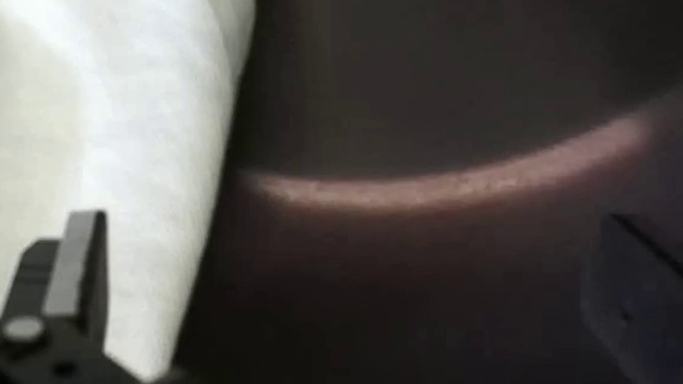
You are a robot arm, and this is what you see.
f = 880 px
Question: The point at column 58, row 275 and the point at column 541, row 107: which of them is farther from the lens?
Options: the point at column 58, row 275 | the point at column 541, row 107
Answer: the point at column 541, row 107

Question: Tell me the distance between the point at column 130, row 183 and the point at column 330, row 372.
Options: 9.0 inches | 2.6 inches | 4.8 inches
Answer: 2.6 inches

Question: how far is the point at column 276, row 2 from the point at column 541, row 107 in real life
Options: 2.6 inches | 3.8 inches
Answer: 2.6 inches

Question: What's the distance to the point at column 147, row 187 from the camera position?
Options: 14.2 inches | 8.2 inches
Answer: 8.2 inches

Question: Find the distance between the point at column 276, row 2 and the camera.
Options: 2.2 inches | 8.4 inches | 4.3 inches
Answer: 8.4 inches

